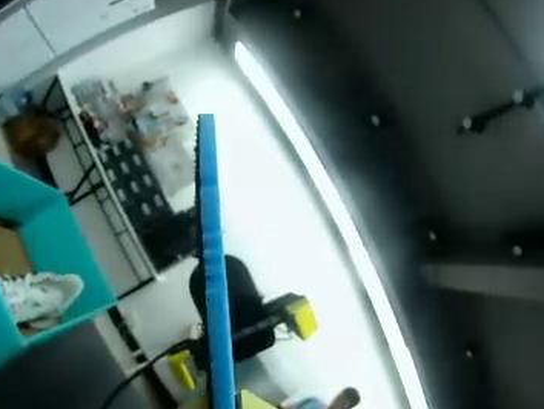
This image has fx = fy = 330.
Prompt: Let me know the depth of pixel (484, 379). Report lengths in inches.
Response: Approximately 108.2 in.

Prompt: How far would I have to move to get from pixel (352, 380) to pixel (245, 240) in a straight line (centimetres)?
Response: About 199.8 cm, straight-line.

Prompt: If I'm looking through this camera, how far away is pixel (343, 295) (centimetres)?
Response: Somewhere near 334.2 cm.

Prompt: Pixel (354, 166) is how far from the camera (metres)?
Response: The camera is 3.280 m from pixel (354, 166).

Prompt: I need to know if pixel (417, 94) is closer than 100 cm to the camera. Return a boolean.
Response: false

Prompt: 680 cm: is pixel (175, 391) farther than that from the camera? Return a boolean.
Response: false

